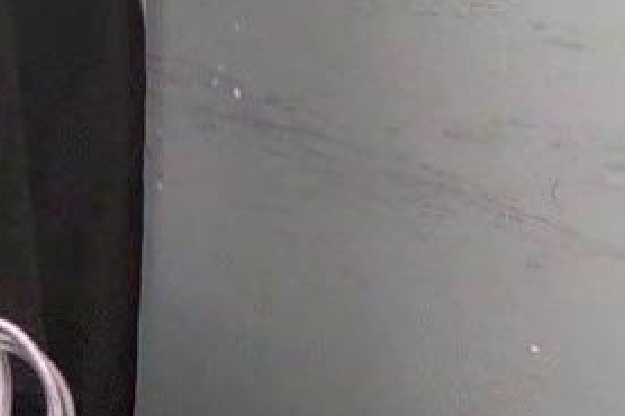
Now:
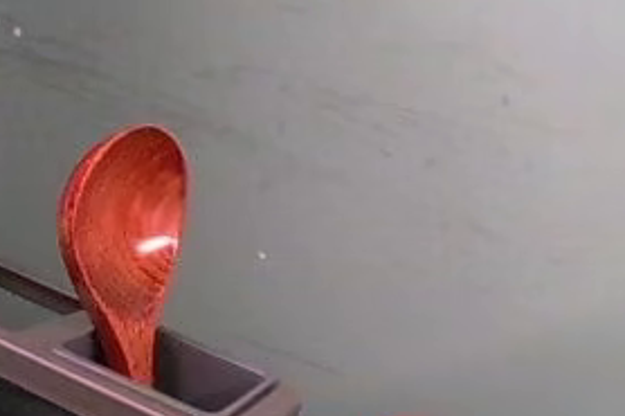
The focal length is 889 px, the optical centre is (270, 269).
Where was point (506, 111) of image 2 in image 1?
out of view
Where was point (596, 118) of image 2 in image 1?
out of view
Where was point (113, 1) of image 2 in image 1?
[340, 51]
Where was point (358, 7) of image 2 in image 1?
out of view
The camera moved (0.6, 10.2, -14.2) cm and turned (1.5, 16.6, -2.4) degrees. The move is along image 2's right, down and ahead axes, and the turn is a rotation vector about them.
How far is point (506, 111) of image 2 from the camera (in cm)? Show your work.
Same point in image 1: out of view, so can't triangulate
Depth by eye ≈ 77.5 cm
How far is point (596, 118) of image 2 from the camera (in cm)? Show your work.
Same point in image 1: out of view, so can't triangulate
Depth by eye ≈ 74.9 cm
